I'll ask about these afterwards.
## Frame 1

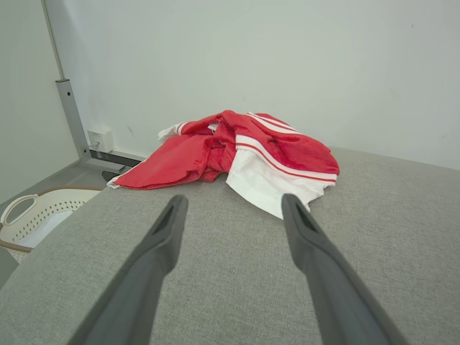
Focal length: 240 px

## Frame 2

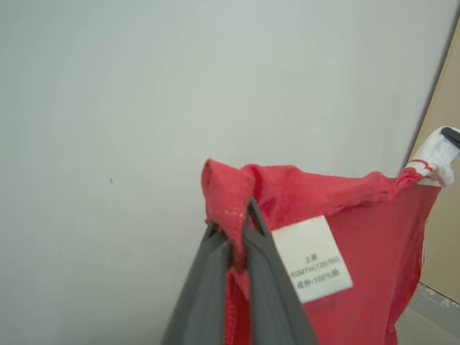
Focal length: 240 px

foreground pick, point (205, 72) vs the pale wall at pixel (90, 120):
the pale wall at pixel (90, 120)
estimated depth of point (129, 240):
45.4 centimetres
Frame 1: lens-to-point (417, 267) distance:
22.5 centimetres
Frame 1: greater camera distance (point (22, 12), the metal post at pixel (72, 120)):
the metal post at pixel (72, 120)
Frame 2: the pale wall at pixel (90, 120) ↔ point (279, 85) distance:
37.9 centimetres
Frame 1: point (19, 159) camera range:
74.8 centimetres
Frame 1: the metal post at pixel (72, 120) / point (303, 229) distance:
105.7 centimetres
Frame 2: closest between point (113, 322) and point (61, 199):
point (61, 199)
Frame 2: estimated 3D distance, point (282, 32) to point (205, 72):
19.3 centimetres
